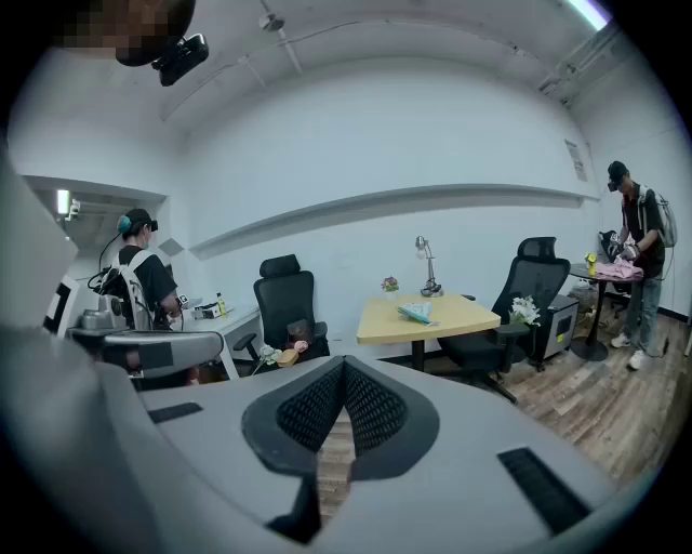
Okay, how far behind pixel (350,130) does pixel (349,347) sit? Approximately 38.9 centimeters.
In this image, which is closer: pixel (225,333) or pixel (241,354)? It looks like pixel (225,333) is nearer.
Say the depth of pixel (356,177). 111.6 centimeters, roughly.
